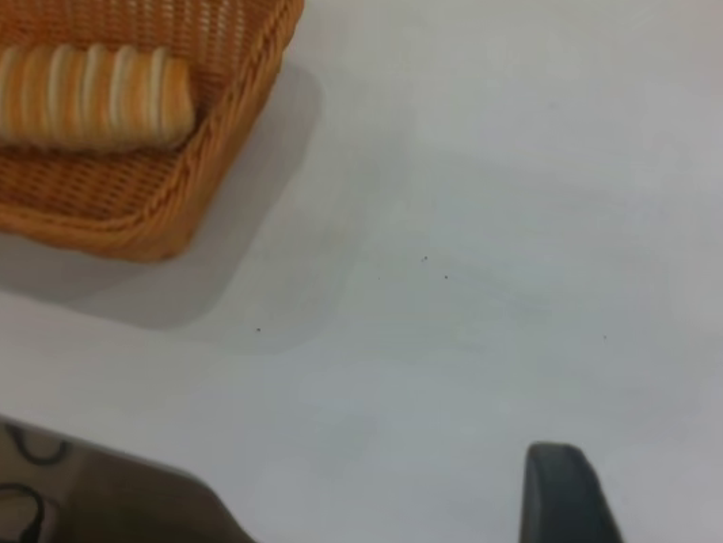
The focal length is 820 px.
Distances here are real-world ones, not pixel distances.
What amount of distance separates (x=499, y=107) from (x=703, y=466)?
0.775 feet

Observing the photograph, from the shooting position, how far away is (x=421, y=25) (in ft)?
1.776

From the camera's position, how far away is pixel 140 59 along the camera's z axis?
0.452 metres

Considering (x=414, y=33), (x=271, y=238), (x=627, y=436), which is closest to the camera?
(x=627, y=436)

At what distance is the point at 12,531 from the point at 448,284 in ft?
2.978

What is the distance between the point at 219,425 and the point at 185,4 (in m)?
0.242

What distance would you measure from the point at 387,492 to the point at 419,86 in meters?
0.254

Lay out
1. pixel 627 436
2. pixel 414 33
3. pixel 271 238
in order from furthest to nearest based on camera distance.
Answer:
pixel 414 33 → pixel 271 238 → pixel 627 436

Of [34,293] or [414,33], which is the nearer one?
[34,293]

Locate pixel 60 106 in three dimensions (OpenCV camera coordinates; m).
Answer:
(-0.159, -0.087, 0.440)

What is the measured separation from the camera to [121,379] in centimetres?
42.7

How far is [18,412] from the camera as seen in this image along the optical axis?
418mm

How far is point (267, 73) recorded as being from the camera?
1.353 feet

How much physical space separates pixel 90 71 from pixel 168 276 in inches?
4.56

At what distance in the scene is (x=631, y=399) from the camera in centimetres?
41.7

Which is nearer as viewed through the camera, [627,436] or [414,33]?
[627,436]

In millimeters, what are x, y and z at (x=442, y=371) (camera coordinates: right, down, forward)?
(42, 52, 426)

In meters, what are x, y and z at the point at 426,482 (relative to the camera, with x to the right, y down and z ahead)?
(0.032, 0.103, 0.398)

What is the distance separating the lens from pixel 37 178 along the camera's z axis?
1.565ft

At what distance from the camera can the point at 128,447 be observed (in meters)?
0.409

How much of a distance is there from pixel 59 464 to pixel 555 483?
3.815 feet

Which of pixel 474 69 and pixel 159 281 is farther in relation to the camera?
pixel 474 69

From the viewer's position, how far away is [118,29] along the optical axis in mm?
509
